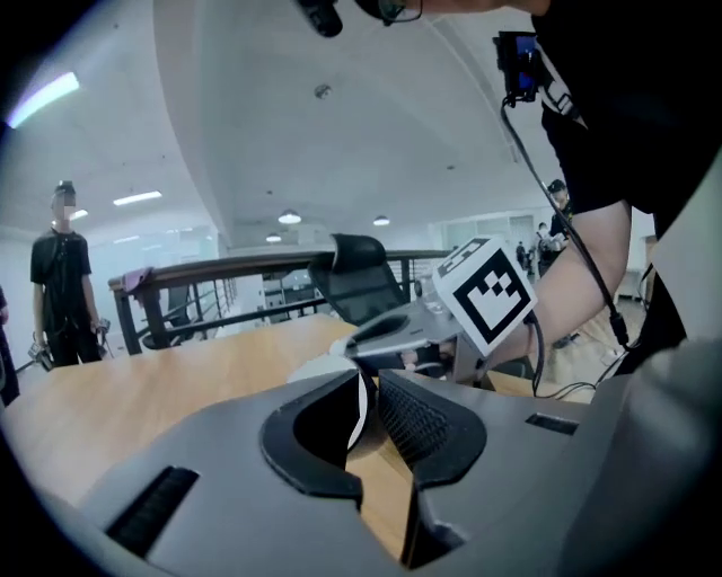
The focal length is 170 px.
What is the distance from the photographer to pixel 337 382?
0.289 feet

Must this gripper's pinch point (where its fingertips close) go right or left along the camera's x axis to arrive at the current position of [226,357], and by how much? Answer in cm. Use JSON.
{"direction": "left", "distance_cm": 35.7}

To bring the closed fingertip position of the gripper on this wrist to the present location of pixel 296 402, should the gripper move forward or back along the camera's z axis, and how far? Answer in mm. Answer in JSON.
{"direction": "back", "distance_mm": 43}

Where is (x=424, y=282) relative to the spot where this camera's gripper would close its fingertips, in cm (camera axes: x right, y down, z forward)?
(5.4, -5.7, 6.2)

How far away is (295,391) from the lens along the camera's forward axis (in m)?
0.075

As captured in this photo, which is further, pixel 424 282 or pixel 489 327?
pixel 424 282

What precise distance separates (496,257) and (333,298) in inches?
22.16

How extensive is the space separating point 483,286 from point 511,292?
2.6 cm

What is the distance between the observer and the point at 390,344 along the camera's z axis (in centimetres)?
14.7

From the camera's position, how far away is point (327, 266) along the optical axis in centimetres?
68.9

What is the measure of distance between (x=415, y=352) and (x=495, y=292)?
0.079m

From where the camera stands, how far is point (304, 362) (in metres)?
0.336

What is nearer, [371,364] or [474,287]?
[474,287]

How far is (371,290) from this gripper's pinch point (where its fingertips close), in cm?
68.6

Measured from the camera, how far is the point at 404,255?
1.254 m

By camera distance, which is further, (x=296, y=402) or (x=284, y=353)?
(x=284, y=353)

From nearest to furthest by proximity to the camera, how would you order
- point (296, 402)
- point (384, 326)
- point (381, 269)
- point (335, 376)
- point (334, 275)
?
point (296, 402), point (335, 376), point (384, 326), point (334, 275), point (381, 269)

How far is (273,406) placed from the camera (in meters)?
0.062

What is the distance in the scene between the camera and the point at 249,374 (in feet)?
0.931

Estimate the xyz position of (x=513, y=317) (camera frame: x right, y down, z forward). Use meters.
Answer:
(0.114, 0.024, 0.106)

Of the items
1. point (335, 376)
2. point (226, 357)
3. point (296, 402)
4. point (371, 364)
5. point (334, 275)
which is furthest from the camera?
point (334, 275)

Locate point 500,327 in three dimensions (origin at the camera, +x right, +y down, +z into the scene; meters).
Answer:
(0.102, 0.031, 0.107)

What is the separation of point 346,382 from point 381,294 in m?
0.741

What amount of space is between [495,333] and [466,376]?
0.046 metres

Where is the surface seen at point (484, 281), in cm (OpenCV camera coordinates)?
(8.6, -0.4, 10.8)

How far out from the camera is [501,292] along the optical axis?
0.349ft

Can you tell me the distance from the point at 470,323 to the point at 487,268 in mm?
42
